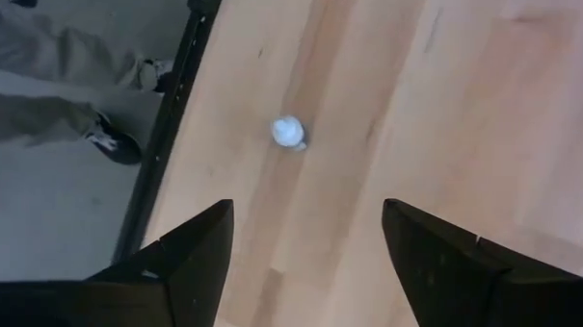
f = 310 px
**What is the depth value of the point at (541,62)? [millimetres] Leave out the unit.**
194

**is the point at (331,101) closer than 100 mm to the camera**
Nope

**How much distance separates the camera from the point at (435,229)? [millimetres] Leave out the unit.**
80

**what is distance of the point at (330,34) to the camera
[millimetres] Leave out the unit.**
216

**Please tell me the depth of the point at (354,301) as seen from the camera. [millimetres] Leave out the unit.**
205

**What's the 3D distance the point at (435,229) to the point at (330,34)? [millimetres] Leave out the unit.**
173

**I'm wondering how far the point at (541,62) is from the point at (479,230). [millimetres] Leave out the unit.**
110

**What is the depth value of the point at (479,230)? [millimetres] Leave out the unit.**
195

